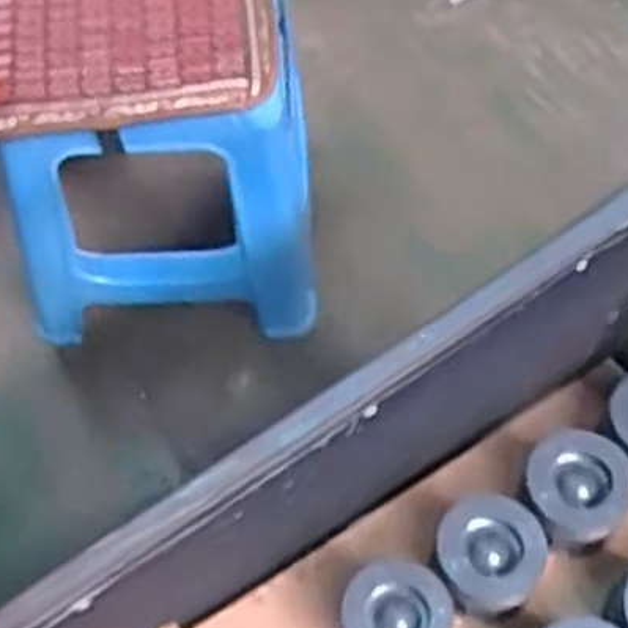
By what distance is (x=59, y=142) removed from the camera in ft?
3.429

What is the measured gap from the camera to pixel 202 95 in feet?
3.352

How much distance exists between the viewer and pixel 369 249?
1.641 metres

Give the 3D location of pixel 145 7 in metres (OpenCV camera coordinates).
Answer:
(-0.161, -0.292, 1.062)

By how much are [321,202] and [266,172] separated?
18.91 inches

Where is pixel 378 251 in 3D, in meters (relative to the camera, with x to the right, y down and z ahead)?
(0.092, -0.091, 1.642)

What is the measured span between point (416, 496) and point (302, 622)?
0.488 feet

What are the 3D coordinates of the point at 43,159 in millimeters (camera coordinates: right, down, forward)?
(-261, -148, 1063)

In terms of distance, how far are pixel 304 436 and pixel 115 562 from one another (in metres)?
0.134

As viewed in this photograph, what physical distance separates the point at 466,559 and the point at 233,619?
20.1cm

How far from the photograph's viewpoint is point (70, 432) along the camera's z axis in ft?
4.358

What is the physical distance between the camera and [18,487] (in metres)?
1.276

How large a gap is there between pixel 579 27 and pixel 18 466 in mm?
986

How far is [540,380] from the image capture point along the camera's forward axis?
3.335 feet

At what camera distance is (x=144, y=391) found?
4.495ft

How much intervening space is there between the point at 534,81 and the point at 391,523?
85.1 centimetres

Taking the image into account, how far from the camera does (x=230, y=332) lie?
55.24 inches

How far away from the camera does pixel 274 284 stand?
51.84 inches
